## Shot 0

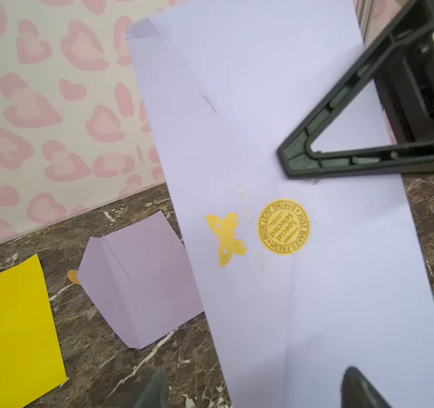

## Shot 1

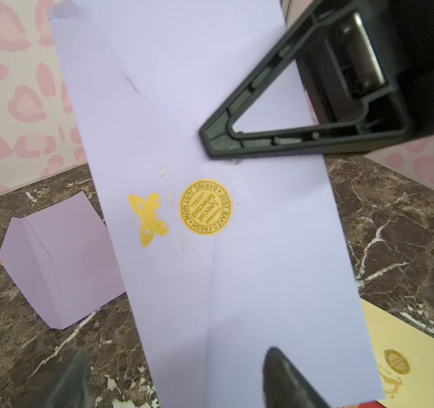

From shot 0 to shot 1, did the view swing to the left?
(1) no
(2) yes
1
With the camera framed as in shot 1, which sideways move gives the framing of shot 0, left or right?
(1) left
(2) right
1
